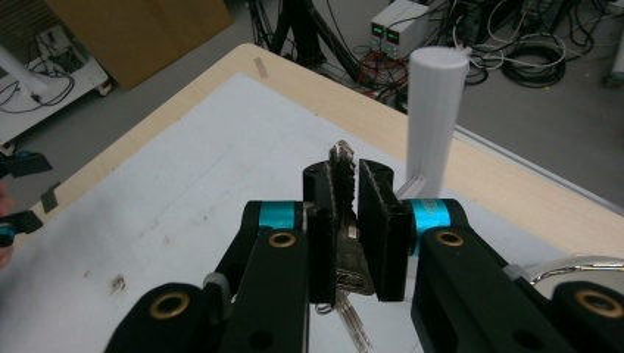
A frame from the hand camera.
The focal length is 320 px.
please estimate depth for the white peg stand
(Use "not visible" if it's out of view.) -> 0.13 m
